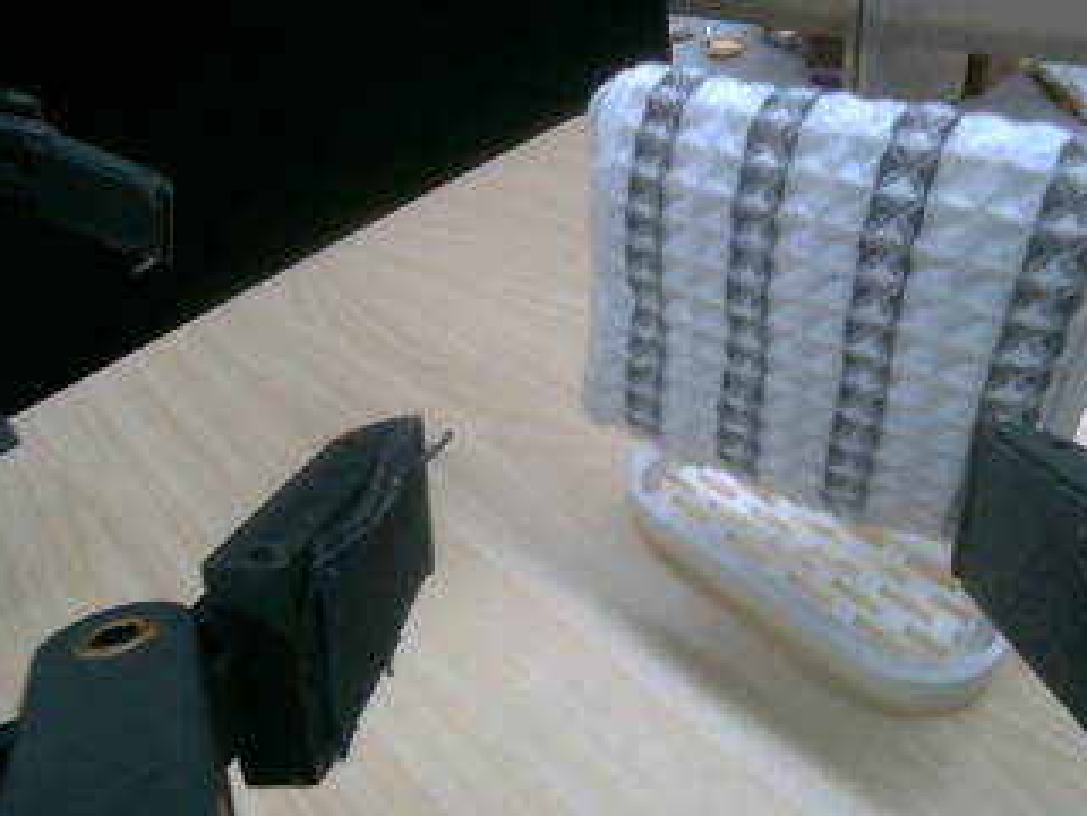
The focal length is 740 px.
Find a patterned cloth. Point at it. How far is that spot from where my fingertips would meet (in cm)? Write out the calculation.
Where the fingertips would meet: pixel (681, 465), depth ≈ 11.2 cm
Patterned cloth: pixel (871, 253), depth ≈ 17.7 cm
Ahead = object depth - fingertip depth = 17.7 - 11.2 = 6.5 cm
Right of the fingertips ≈ 5.1 cm
Down from the fingertips ≈ -4.6 cm
Total distance = √(ahead² + right² + down²) = √(6.5² + 5.1² + (-4.6)²) = 9.5 cm
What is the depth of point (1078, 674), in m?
0.077
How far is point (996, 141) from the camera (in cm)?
15.4
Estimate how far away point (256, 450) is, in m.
0.412
